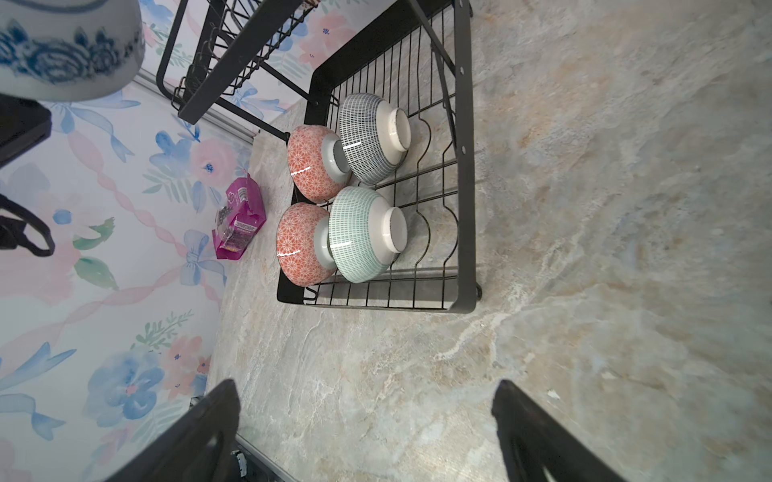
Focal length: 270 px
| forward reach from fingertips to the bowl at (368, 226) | 8 in. |
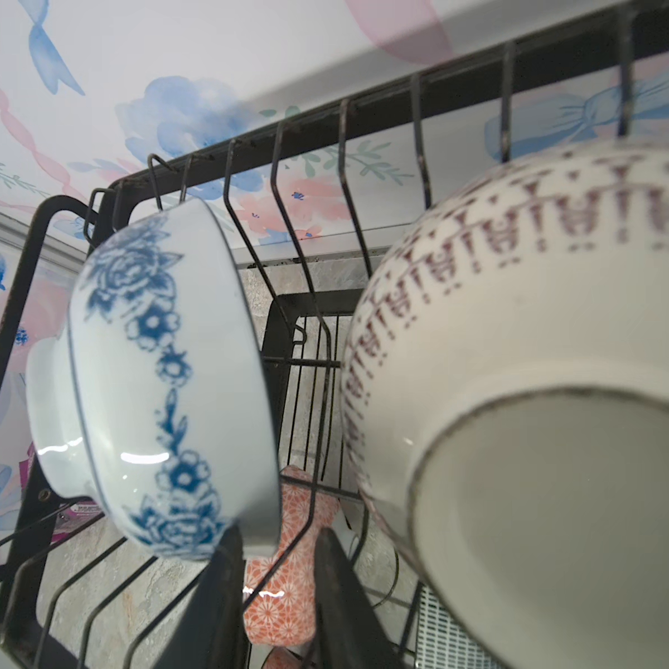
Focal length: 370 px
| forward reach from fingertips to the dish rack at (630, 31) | 2 in. |
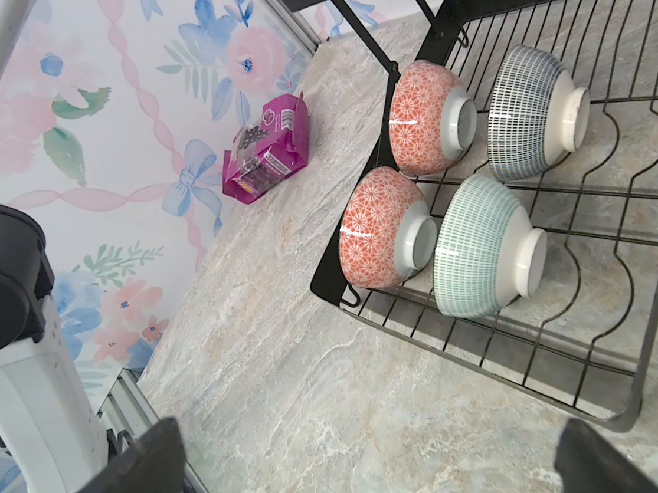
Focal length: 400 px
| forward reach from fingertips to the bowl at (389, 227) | 10 in. |
